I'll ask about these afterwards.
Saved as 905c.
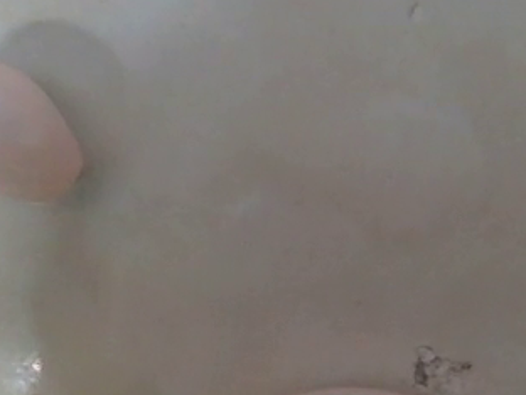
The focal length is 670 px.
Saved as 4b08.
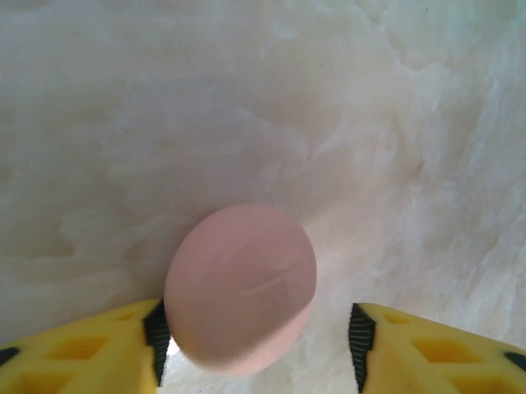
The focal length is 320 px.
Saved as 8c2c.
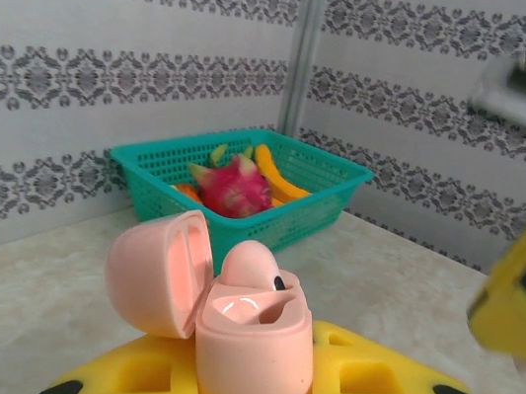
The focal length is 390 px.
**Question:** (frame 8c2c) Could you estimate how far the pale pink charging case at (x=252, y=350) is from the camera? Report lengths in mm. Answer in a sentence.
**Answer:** It's roughly 58 mm from the lens.

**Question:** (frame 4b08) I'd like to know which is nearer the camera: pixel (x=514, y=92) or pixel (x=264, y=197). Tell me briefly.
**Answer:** Looks like pixel (x=264, y=197).

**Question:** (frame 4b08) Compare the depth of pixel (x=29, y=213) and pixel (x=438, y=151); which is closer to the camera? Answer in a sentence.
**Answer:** It looks like pixel (x=29, y=213) is nearer.

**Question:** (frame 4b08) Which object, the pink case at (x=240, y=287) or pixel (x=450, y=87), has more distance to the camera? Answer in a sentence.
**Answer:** That would be pixel (x=450, y=87).

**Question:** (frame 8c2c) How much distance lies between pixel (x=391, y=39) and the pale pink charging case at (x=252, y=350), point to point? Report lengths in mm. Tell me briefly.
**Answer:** roughly 754 mm

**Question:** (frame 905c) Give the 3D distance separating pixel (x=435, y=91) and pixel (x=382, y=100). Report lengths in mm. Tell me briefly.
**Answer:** About 6 mm apart.

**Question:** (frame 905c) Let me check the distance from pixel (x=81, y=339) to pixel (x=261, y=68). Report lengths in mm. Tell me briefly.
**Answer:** Straight line: 43 mm.

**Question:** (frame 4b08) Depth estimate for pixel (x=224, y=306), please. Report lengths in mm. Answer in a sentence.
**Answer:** The camera is 83 mm from pixel (x=224, y=306).

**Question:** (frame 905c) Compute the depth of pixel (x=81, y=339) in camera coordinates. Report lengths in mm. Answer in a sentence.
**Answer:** I'd say 91 mm.

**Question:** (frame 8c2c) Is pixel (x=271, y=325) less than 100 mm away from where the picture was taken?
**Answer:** yes

